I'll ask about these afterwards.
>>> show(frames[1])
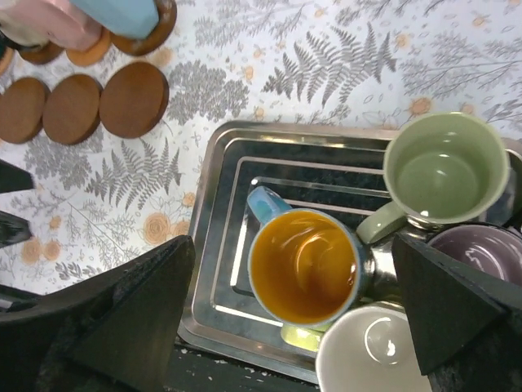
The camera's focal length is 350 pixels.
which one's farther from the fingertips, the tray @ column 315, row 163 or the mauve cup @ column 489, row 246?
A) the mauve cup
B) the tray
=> B
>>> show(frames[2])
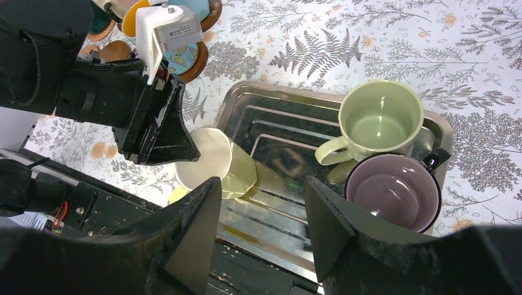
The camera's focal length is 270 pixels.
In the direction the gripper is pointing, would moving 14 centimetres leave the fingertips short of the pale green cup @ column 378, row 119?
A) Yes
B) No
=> A
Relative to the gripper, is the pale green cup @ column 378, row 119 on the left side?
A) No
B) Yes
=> A
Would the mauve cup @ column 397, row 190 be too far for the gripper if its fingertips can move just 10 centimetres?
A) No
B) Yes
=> B
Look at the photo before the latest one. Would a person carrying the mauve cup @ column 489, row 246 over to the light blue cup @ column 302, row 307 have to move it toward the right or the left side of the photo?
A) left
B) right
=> A
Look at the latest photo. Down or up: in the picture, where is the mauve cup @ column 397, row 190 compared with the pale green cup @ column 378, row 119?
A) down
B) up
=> A
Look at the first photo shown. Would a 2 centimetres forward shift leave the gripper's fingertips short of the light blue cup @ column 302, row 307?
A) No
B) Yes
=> B
